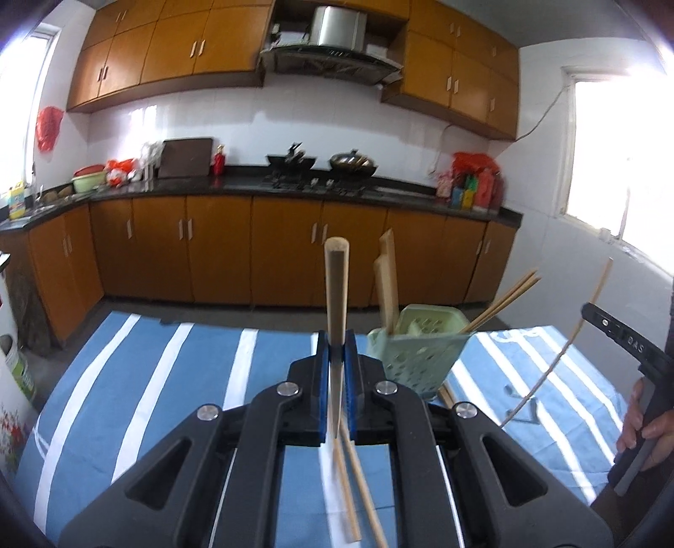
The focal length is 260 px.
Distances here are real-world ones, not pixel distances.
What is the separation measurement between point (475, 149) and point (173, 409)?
2556 mm

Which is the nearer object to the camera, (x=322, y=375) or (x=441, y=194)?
(x=322, y=375)

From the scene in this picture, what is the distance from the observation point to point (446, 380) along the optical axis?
40.2 cm

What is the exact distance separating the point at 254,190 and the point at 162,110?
1.200 metres

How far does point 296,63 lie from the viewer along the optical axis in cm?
121.0

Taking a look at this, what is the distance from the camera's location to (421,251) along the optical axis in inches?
62.23

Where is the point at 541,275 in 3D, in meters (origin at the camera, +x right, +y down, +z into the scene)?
(1.480, 0.000, 1.430)

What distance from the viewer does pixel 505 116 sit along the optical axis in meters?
1.441

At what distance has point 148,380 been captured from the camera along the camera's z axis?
0.970 ft

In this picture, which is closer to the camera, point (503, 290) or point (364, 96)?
point (364, 96)

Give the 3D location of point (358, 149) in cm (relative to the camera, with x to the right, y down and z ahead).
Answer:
(16.8, -92.9, 176.3)

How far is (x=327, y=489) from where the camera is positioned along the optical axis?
21.8 centimetres

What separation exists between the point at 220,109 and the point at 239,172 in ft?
1.697

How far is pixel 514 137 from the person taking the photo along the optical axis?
5.009 ft

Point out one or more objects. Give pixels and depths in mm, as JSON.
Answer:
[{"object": "counter", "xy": [295, 190], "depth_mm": 1309}, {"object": "wooden chopstick", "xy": [336, 295], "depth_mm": 92}, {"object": "table", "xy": [169, 380], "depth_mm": 312}, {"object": "green perforated holder", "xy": [415, 350], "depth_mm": 296}]

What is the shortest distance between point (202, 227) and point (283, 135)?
34.88 inches

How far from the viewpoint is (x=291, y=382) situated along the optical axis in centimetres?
7.7

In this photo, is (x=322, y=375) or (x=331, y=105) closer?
(x=322, y=375)
